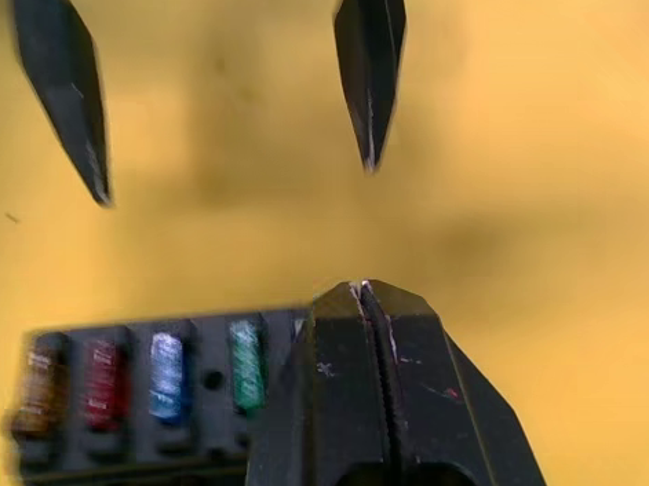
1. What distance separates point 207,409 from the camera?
The depth of point 207,409 is 0.124 m.
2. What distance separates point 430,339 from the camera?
The depth of point 430,339 is 0.074 m.
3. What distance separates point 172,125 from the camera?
The depth of point 172,125 is 0.192 m.
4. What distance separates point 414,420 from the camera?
The depth of point 414,420 is 0.062 m.
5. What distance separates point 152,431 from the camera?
The depth of point 152,431 is 0.120 m.
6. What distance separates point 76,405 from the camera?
The depth of point 76,405 is 0.123 m.
